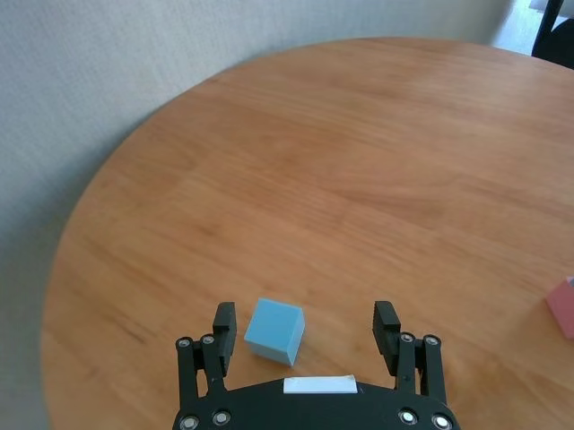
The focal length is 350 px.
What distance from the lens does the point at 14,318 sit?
0.47m

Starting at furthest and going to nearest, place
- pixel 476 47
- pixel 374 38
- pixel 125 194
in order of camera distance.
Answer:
1. pixel 374 38
2. pixel 476 47
3. pixel 125 194

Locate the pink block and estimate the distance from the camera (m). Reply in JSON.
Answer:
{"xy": [564, 307], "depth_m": 0.228}

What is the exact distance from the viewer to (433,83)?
0.41 m

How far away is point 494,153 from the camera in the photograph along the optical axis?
1.094ft

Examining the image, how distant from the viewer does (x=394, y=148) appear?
1.162 ft

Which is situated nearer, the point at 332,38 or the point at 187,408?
the point at 187,408

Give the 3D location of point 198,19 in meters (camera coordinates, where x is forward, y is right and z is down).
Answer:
(0.423, -0.102, -0.242)

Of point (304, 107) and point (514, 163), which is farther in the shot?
point (304, 107)

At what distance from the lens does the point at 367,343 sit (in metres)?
0.24

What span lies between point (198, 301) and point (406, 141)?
253mm

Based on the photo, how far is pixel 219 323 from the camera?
158 mm

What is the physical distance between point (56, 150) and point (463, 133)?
440 mm

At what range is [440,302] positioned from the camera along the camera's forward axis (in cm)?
25.3

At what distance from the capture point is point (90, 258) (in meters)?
0.31

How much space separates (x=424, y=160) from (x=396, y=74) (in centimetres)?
15.2

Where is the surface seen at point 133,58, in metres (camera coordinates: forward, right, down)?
(0.396, -0.170, -0.182)

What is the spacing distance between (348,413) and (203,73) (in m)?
0.46
